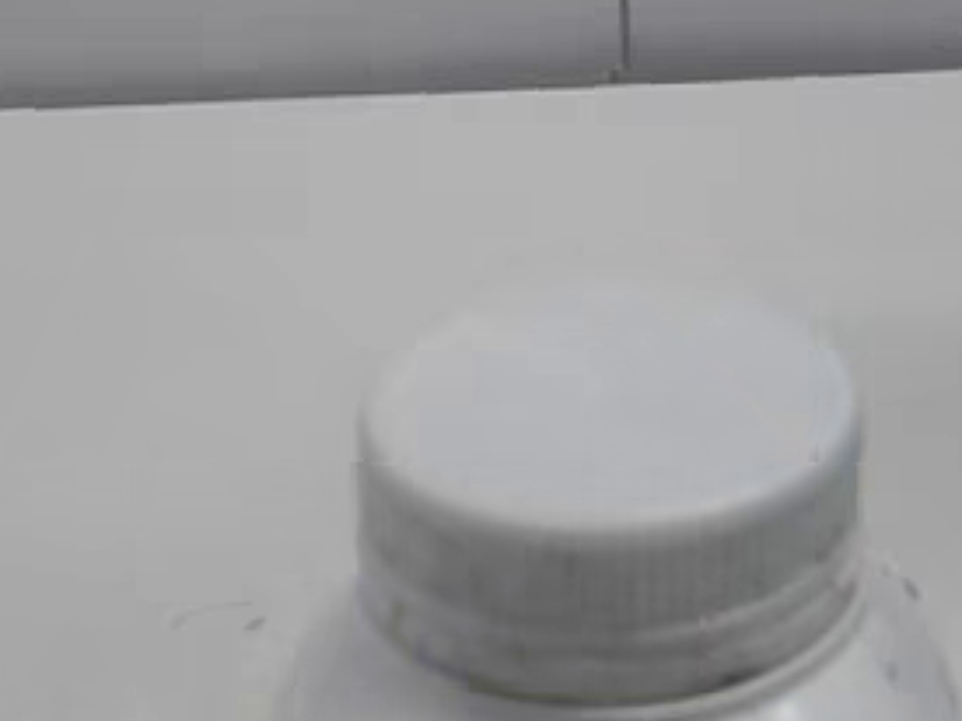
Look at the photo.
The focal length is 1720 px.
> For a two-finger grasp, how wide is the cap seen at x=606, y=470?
~3.7 centimeters
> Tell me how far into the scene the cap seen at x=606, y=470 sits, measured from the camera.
~12.3 centimeters
